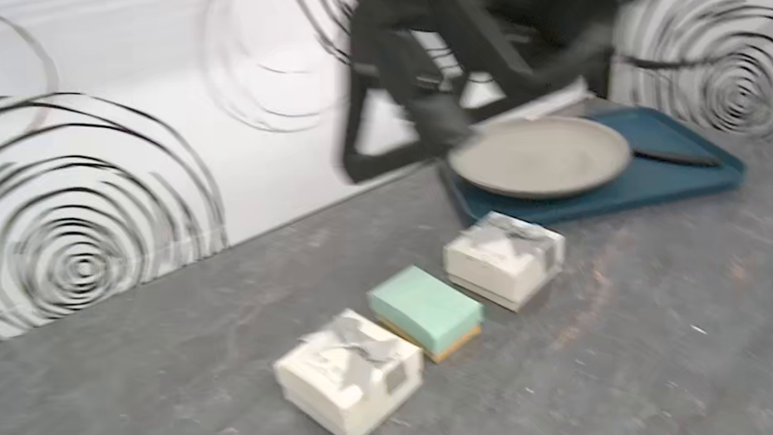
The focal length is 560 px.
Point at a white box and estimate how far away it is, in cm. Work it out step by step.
Location: (352, 372)
Edge pixels: (307, 413), (391, 332)
Size in the image = sqrt((391 - 307)^2 + (413 - 332)^2) = 117 px
True size: about 7.8 cm
Depth = focal length * true size / size in the image = 560 * 7.8 / 117 = 37.3 cm
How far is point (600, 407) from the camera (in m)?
0.38
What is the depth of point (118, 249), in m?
0.59
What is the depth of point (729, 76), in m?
0.74
